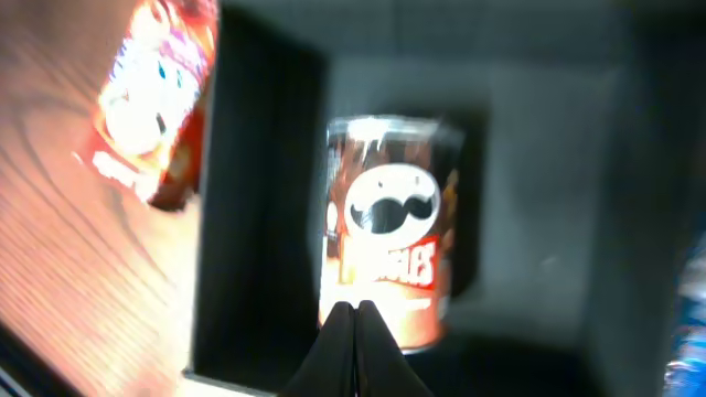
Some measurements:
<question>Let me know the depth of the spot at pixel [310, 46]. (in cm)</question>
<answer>Approximately 21.5 centimeters.</answer>
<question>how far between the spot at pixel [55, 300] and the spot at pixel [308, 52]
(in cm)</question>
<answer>About 28.0 centimeters apart.</answer>
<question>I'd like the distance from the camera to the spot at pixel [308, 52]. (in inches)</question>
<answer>I'd say 8.8 inches.</answer>
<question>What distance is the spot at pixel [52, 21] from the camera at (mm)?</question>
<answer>Roughly 272 millimeters from the viewpoint.</answer>
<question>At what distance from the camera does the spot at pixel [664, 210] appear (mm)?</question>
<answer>Approximately 146 millimeters.</answer>
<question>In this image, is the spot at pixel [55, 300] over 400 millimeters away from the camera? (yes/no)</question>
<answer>No</answer>
